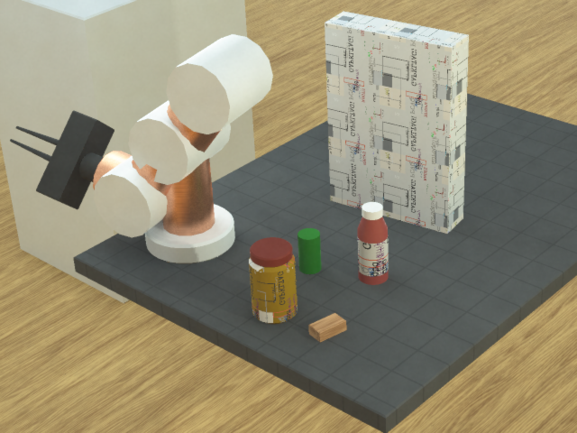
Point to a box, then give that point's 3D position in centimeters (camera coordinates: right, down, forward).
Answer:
(397, 118), at (16.7, -15.1, 184.7)

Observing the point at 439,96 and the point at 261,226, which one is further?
the point at 261,226

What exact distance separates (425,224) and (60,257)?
1561 millimetres

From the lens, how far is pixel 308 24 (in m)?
4.76

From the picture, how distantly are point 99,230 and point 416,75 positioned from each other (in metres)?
1.44

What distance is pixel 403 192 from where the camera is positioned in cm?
190.5

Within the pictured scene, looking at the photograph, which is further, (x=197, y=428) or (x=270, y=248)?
(x=197, y=428)

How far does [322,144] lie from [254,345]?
0.62 metres

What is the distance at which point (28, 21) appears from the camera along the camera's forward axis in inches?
113.00

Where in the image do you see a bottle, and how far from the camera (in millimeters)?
[372, 245], 1743 millimeters

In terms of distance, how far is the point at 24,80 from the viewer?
2989 millimetres

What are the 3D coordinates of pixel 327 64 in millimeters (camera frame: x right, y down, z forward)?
(61, -238, 1877)

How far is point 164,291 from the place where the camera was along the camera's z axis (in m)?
1.79

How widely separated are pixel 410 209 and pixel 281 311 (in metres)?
0.34

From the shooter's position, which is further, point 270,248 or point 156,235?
point 156,235

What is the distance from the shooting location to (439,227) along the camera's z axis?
1.90m

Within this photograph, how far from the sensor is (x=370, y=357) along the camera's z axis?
1.62 m

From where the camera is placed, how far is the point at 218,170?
322.1 cm

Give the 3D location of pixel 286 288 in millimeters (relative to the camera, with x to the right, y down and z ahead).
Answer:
(-3, 100, 1672)
